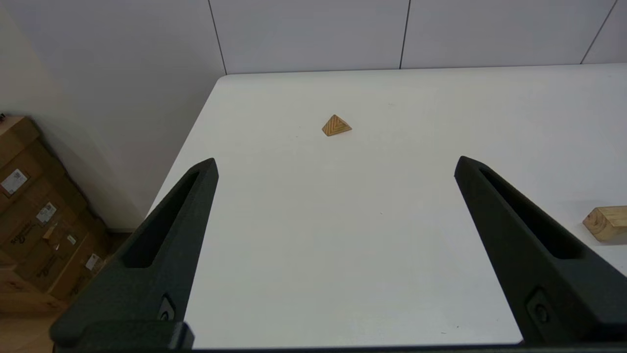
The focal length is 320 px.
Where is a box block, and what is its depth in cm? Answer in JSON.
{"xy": [605, 223], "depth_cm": 35.6}
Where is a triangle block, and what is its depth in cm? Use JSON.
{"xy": [336, 126], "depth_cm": 55.2}
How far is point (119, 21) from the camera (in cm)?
64.9
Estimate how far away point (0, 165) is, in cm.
81.3
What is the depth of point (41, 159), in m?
0.920
